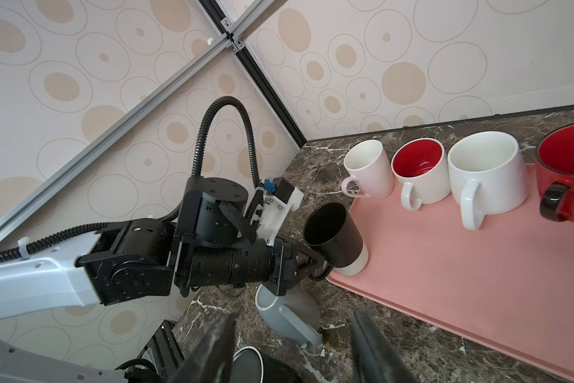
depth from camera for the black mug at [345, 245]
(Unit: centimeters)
37.7

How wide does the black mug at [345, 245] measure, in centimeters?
7.1

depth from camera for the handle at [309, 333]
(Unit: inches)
14.0

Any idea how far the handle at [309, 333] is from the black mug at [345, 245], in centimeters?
13.5

